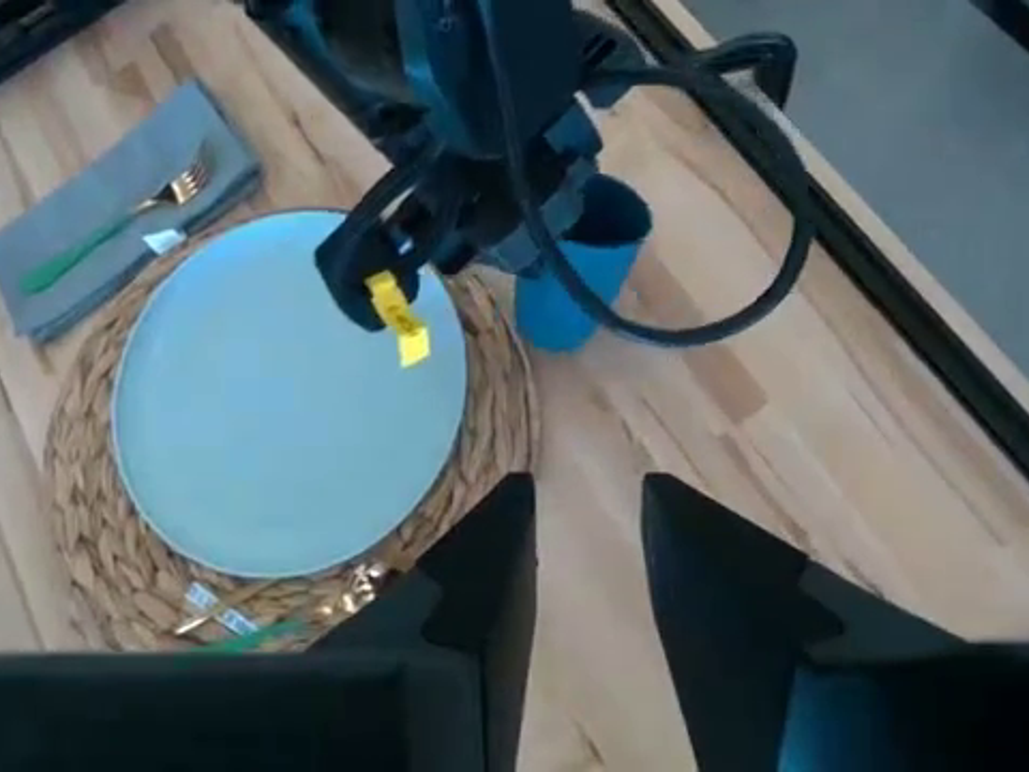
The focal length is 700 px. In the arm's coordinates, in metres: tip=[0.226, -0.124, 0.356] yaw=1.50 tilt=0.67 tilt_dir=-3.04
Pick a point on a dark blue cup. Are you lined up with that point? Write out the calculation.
Dark blue cup: pixel (603, 243)
Spot straight below the gripper: (619, 577)
Gap right in the picture: about -0.002 m
Gap up in the picture: about 0.194 m
Picture right, in the arm's axes = (cos(yaw), sin(yaw)) = (cos(1.50), sin(1.50)) = (0.071, 0.997)
Picture up, in the arm's axes = (-sin(yaw), cos(yaw)) = (-0.997, 0.071)
Move = gap right * picture right + gap up * picture up = -0.002 * (0.071, 0.997) + 0.194 * (-0.997, 0.071) = (-0.194, 0.012) m
Target = tip + move = (0.226, -0.124) + (-0.194, 0.012) = (0.032, -0.112) m
Distance to move = sqrt((-0.194)^2 + 0.012^2) = 0.194 m
Lined up (within 0.02 m)? 0.194 >= 0.02, so no
